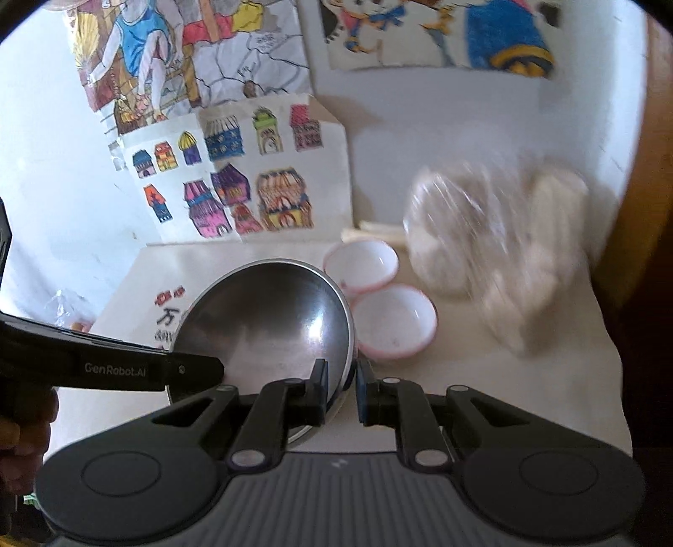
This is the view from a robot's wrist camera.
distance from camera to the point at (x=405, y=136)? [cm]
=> The depth is 33 cm.
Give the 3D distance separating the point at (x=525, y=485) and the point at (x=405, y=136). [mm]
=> Approximately 369 mm.
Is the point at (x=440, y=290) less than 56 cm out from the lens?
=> Yes
